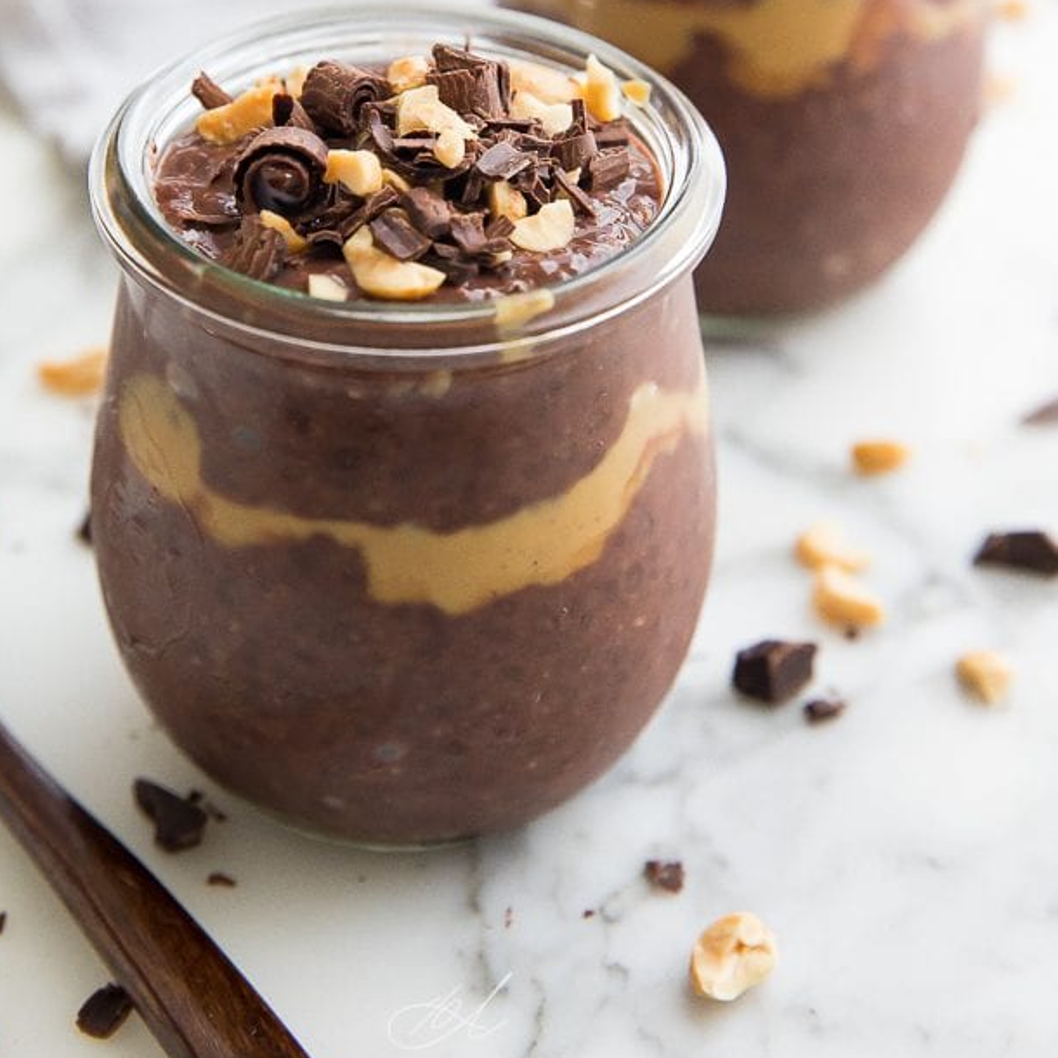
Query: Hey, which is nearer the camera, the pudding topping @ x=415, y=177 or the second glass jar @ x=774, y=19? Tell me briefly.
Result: The pudding topping.
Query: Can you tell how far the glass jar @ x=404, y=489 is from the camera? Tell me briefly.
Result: 342 mm, roughly.
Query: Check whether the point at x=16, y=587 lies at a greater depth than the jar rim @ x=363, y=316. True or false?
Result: true
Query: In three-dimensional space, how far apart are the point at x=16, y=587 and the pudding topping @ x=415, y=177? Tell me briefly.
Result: Around 99 mm.
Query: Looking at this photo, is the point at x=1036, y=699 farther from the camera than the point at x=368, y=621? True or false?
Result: true
